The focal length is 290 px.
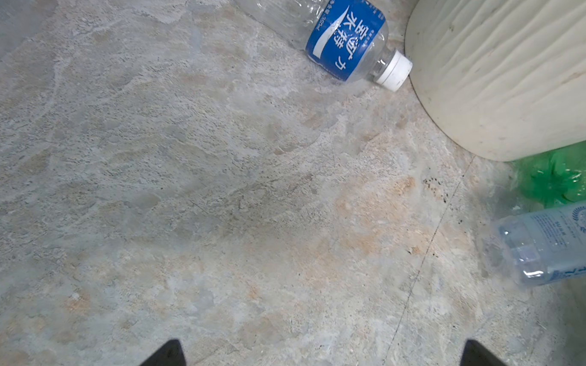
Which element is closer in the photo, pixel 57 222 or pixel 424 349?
pixel 57 222

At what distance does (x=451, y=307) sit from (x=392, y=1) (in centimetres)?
32.0

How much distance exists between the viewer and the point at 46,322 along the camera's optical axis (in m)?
0.204

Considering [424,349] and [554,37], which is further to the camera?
[424,349]

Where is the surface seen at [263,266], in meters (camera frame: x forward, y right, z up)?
(0.235, -0.023, -0.063)

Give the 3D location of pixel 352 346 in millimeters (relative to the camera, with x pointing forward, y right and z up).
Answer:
(233, 50, -127)

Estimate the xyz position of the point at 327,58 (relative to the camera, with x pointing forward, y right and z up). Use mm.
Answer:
(254, 32, 103)

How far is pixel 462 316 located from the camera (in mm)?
255

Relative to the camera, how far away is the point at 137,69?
10.03 inches

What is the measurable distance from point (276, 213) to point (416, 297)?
14.7cm

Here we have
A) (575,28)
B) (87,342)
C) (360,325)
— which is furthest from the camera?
(360,325)

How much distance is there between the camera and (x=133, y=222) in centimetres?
22.7

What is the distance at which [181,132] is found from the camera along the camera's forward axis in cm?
24.9

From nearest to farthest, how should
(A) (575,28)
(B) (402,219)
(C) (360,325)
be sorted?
(A) (575,28) → (C) (360,325) → (B) (402,219)

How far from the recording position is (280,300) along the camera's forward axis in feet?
0.759

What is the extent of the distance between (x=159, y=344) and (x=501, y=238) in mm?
276

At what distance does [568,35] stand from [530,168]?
16.2cm

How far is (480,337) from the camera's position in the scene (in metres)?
0.254

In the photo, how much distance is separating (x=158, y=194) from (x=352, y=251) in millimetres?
164

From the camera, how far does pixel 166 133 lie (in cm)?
24.7

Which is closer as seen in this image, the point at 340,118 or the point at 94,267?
the point at 94,267

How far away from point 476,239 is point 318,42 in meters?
0.238

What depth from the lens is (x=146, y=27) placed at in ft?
0.870
